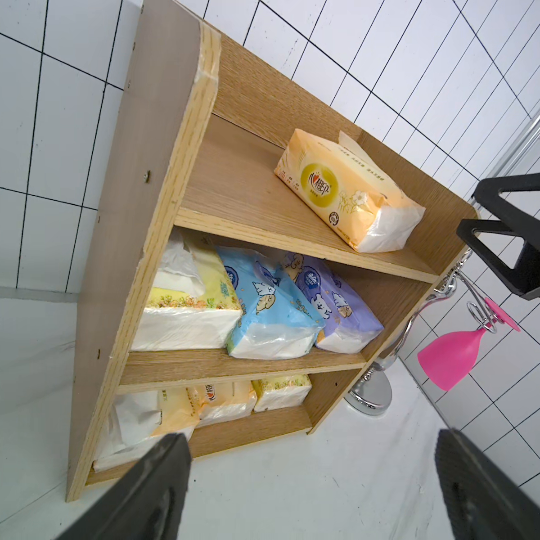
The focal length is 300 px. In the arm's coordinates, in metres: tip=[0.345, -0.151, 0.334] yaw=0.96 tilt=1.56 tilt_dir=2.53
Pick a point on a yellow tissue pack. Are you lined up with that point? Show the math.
Yellow tissue pack: at (332, 175)
Going straight down, the gripper lands: below the picture
Error right in the picture ≈ 0.005 m
Error up in the picture ≈ 0.215 m
Picture right, in the arm's axes = (cos(yaw), sin(yaw)) = (cos(0.96), sin(0.96)) = (0.574, 0.819)
Picture up, in the arm's axes = (-sin(yaw), cos(yaw)) = (-0.819, 0.574)
Move = error right × picture right + error up × picture up = 0.005 × (0.574, 0.819) + 0.215 × (-0.819, 0.574) = (-0.173, 0.128) m
New position = tip + move = (0.345, -0.151) + (-0.173, 0.128) = (0.172, -0.023) m
Distance to move = √((-0.173)² + 0.128²) = 0.215 m
Lined up (within 0.02 m)? 0.215 ≥ 0.02, so no
